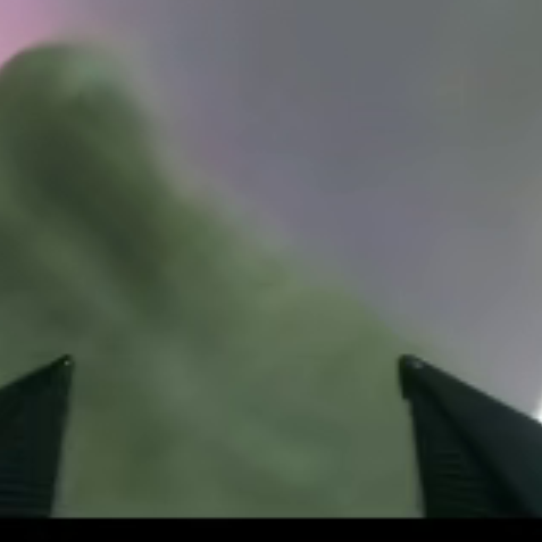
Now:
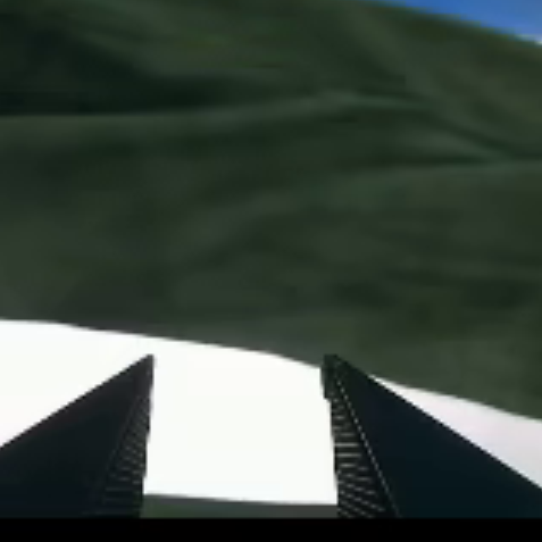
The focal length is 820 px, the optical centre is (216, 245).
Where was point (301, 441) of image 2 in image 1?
out of view
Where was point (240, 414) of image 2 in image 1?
out of view
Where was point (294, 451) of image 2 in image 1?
out of view
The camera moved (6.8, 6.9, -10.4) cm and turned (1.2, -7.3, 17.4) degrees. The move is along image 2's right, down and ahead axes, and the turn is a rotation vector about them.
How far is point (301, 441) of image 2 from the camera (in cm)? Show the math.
Same point in image 1: out of view, so can't triangulate
Estimated depth ≈ 41.5 cm
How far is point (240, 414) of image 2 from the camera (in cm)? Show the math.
Same point in image 1: out of view, so can't triangulate
Estimated depth ≈ 40.8 cm
